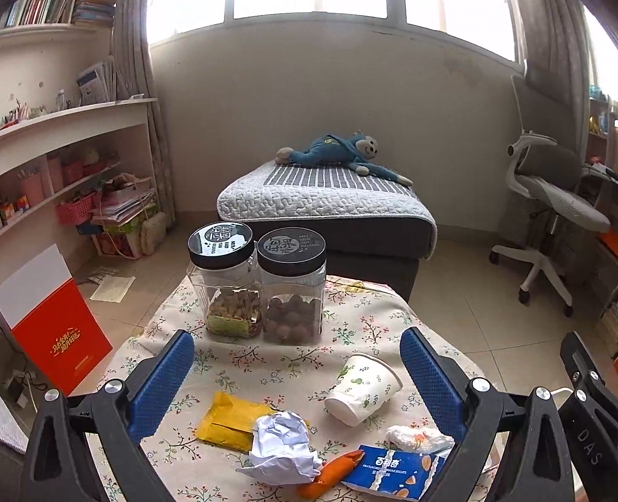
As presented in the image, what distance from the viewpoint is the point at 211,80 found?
0.945 meters

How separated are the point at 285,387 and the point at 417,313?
0.629 metres

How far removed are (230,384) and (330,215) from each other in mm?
419

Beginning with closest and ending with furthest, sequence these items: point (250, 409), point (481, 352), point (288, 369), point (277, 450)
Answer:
point (277, 450) → point (250, 409) → point (288, 369) → point (481, 352)

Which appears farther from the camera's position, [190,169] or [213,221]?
[213,221]

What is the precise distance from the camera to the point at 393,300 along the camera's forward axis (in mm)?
459

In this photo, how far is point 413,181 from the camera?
1144mm

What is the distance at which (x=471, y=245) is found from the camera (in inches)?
48.12

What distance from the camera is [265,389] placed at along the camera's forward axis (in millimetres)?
309

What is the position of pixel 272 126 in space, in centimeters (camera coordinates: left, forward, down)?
(16.0, 106.1, -56.8)

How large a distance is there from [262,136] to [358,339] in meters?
1.010

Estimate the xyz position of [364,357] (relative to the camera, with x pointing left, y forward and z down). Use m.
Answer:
(-0.074, 0.309, 0.138)

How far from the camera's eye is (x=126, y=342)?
34.6 centimetres

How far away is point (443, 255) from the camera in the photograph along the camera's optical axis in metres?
1.122

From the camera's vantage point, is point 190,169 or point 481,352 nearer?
point 481,352

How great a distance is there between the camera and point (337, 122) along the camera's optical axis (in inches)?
40.77

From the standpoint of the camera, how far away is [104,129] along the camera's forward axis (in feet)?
2.205

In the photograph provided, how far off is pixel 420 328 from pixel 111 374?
1.802 ft

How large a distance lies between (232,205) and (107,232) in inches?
31.30

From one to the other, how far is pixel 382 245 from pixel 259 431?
0.505 m

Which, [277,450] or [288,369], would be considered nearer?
[277,450]

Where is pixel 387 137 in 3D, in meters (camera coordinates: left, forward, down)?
(-0.360, 1.050, -0.517)

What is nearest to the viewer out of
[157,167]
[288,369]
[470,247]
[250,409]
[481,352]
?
[250,409]
